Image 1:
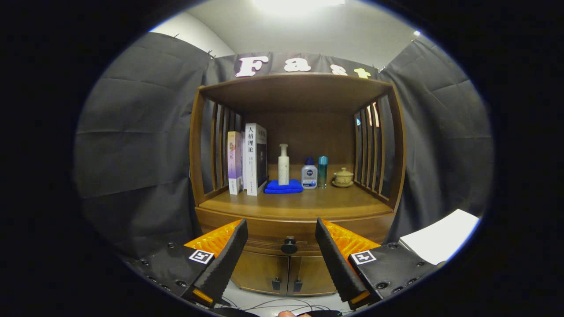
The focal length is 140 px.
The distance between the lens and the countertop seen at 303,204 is forty centimetres.
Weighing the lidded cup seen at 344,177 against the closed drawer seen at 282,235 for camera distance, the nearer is the closed drawer.
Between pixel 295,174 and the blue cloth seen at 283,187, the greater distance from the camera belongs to pixel 295,174.
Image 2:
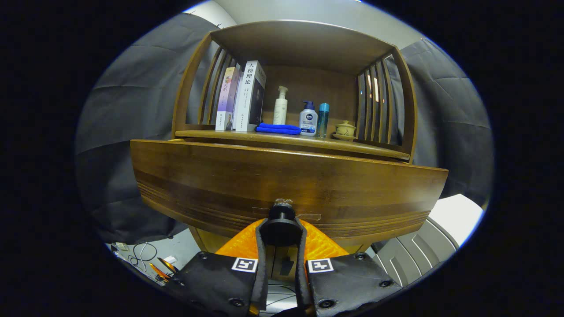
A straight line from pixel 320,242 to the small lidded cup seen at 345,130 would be fifty-one centimetres long.
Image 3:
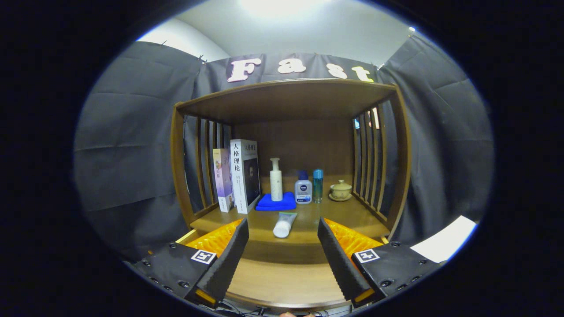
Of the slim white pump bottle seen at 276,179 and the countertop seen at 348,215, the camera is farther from the slim white pump bottle.
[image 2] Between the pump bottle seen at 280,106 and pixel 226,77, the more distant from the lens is the pump bottle seen at 280,106.
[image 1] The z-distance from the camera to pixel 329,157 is sixty-seven centimetres.
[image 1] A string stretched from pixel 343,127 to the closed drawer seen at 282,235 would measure sixty-one centimetres.
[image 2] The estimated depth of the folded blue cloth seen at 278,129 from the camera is forty-six centimetres.
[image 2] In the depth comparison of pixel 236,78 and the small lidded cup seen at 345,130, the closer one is pixel 236,78.
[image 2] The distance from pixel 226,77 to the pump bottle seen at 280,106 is twenty-four centimetres.
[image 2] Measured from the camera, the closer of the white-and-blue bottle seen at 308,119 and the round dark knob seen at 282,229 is the round dark knob.
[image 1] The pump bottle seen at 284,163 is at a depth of sixty centimetres.
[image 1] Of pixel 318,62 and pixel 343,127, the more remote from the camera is pixel 318,62.
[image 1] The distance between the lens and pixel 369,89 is thirty-two centimetres.
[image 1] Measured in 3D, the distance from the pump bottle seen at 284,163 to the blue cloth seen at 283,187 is twelve centimetres.
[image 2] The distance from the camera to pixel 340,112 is fifty-eight centimetres.
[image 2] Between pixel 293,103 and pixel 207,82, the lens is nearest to pixel 207,82.
